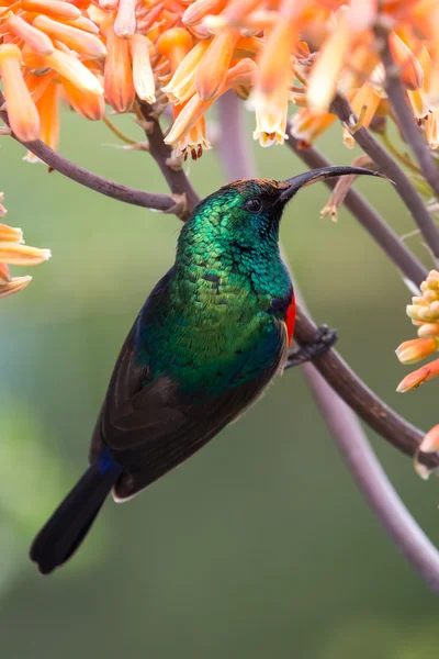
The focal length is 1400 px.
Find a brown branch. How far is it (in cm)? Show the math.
Position in the image: (346, 377)
Opposite edges: (155, 120), (428, 466)
Span in pixels = √((428 - 155)² + (466 - 120)²) = 441 px
Real span ≈ 9.4 cm
Distance = focal length · real span / span in pixels = 1400 · 9.4 / 441 = 29.8 cm
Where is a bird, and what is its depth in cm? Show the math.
Position in the image: (194, 352)
Opposite edges: (49, 572), (323, 167)
Span in pixels = √((323 - 49)² + (572 - 167)²) = 489 px
Real span ≈ 12.8 cm
Distance = focal length · real span / span in pixels = 1400 · 12.8 / 489 = 36.6 cm
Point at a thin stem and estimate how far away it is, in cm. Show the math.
Position in the image: (367, 216)
Opposite edges: (286, 129), (423, 280)
Span in pixels = √((423 - 286)² + (280 - 129)²) = 204 px
Real span ≈ 4.6 cm
Distance = focal length · real span / span in pixels = 1400 · 4.6 / 204 = 31.6 cm
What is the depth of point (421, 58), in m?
0.271
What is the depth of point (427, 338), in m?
0.273
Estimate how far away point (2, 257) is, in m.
0.282
